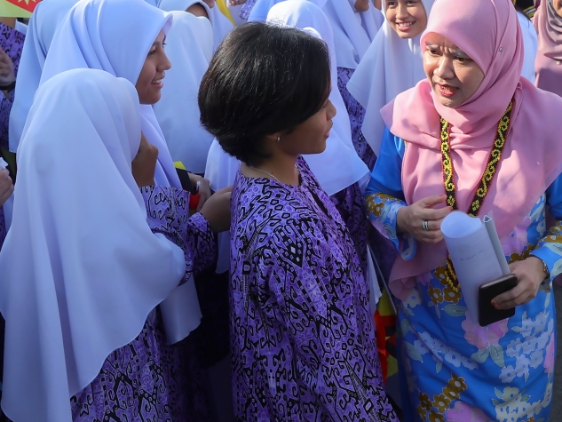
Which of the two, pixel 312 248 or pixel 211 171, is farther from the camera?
pixel 211 171

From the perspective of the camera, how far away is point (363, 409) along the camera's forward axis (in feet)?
5.11

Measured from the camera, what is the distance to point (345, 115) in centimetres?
243

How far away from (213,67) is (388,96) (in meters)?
1.49

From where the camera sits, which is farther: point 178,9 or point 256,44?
point 178,9

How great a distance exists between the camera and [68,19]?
2.33 meters

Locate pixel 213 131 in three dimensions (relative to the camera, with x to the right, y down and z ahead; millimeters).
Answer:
(-172, -204, 1634)

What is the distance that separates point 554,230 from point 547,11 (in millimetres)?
2521

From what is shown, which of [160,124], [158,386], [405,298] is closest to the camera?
[158,386]

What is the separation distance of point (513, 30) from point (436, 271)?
0.76m

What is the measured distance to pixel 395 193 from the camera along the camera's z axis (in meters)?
2.20

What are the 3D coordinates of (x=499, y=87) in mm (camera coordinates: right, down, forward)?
(625, -354, 1855)

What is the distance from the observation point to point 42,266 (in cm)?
157

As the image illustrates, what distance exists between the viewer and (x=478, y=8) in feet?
6.01

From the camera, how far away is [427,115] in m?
2.00

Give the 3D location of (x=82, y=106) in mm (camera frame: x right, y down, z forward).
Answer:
(-497, -262, 1587)

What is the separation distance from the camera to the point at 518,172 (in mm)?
1839

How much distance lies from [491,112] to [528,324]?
2.12ft

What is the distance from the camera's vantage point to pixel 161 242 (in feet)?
5.53

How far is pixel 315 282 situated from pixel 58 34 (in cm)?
149

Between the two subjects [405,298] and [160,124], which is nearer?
[405,298]

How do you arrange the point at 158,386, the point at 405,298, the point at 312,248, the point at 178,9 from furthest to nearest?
1. the point at 178,9
2. the point at 405,298
3. the point at 158,386
4. the point at 312,248

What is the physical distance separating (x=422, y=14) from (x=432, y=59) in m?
1.21
